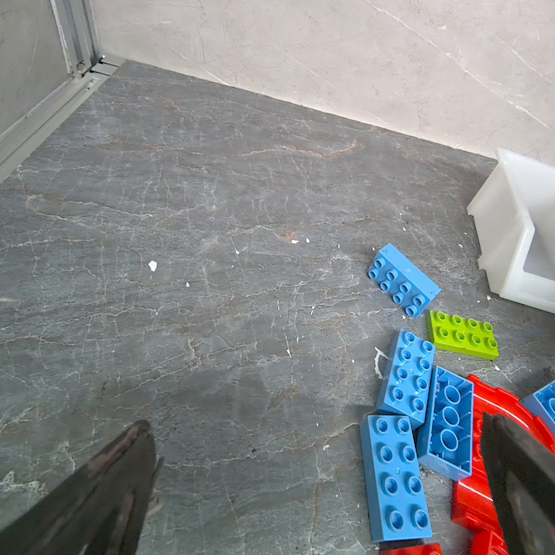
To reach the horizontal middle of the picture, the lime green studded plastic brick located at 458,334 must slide left.
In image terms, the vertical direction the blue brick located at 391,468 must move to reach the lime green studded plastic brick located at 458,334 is up.
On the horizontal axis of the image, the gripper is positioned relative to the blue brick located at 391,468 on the left.
